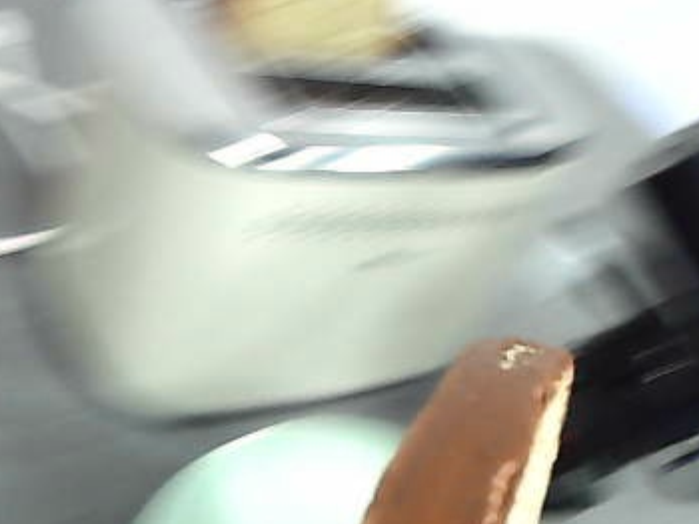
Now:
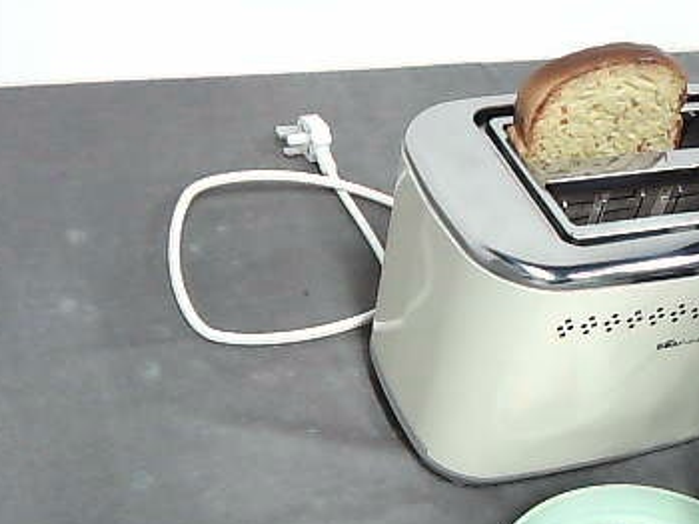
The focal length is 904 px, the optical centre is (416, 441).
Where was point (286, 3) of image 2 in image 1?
out of view
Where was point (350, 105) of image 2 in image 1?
[21, 16]
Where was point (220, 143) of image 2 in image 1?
out of view
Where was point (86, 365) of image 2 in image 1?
out of view
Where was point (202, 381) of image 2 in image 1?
out of view
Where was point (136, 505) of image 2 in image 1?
out of view
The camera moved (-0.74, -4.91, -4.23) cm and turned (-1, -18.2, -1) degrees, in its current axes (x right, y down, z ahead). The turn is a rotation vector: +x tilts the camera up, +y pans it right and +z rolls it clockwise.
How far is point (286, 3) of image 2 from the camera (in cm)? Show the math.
Same point in image 1: out of view, so can't triangulate
Depth by eye ≈ 78.5 cm
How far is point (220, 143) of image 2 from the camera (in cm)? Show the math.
Same point in image 1: out of view, so can't triangulate
Depth by eye ≈ 74.3 cm
